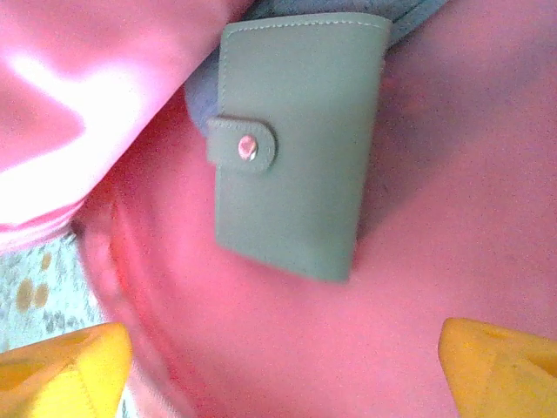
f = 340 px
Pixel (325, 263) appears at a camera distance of fourteen centimetres.
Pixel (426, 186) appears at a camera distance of fourteen centimetres.
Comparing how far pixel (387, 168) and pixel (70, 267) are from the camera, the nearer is pixel (387, 168).
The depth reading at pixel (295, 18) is thirteen centimetres.
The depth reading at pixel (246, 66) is fifteen centimetres.
